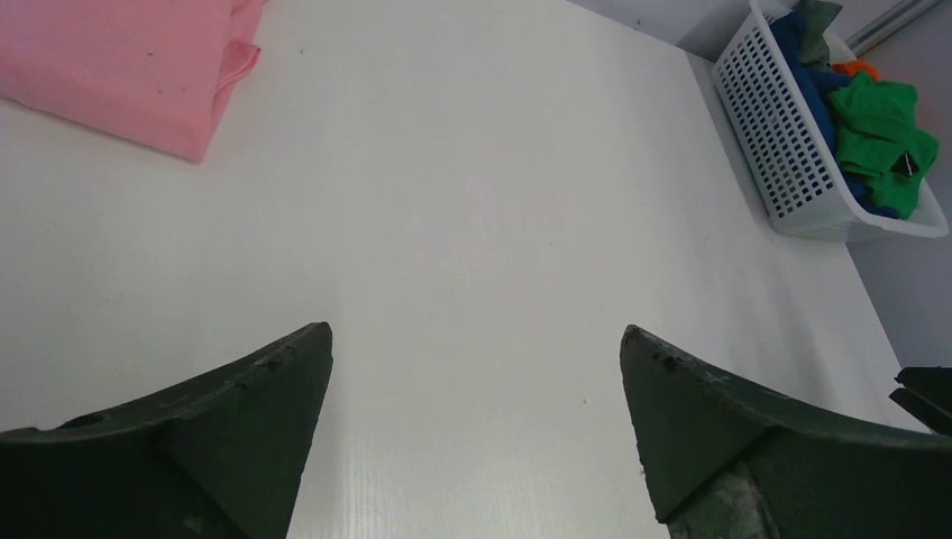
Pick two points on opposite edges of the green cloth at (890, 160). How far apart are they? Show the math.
True size ≈ 18.1 cm
Endpoints: (855, 75), (912, 212)
Size in the image = √((912 − 855)² + (212 − 75)²) = 148 px
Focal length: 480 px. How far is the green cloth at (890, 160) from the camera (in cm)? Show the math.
Distance from the camera = focal length × true size / size in the image = 480 × 18.1 / 148 = 58.7 cm
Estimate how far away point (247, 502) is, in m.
0.10
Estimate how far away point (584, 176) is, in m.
0.48
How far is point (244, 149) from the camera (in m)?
0.33
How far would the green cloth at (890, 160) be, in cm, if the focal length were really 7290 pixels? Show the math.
Distance from the camera = focal length × true size / size in the image = 7290 × 18.1 / 148 = 891.5 cm
